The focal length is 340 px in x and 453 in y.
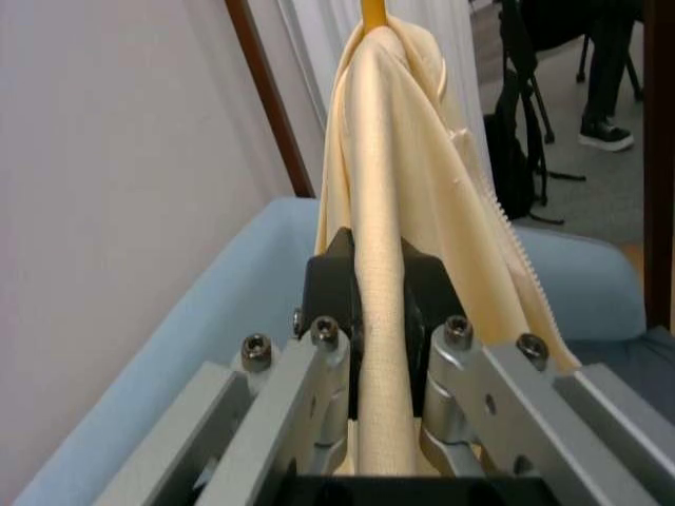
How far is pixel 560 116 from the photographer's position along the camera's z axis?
6.692 feet

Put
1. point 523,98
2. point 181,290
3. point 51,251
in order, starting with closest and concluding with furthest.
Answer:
point 51,251, point 181,290, point 523,98

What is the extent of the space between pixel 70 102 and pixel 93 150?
58mm

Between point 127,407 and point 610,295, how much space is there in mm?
768

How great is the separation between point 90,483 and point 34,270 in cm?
23.4

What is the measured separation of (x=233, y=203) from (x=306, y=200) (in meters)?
0.17

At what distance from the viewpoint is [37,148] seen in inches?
18.94

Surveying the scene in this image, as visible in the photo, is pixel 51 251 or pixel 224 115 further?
pixel 224 115

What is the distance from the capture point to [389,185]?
130 millimetres

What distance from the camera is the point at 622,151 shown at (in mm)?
1616

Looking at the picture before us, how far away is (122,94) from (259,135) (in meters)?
0.36

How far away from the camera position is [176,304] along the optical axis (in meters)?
0.66

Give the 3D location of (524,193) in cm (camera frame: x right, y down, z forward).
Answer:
(92.2, -22.5, 162.8)

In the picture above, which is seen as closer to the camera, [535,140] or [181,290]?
[181,290]

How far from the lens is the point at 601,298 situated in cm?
57.4

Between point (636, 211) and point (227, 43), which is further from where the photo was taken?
point (636, 211)

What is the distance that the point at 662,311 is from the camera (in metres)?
0.79

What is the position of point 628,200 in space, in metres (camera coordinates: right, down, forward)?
(1.239, -0.173, 1.413)

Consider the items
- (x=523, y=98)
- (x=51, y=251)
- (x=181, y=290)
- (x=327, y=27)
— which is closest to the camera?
(x=51, y=251)

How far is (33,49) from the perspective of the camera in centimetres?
48.2

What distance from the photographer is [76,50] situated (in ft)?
1.75

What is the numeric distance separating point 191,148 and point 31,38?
0.28 meters

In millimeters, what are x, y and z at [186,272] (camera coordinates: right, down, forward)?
(-294, 25, 682)
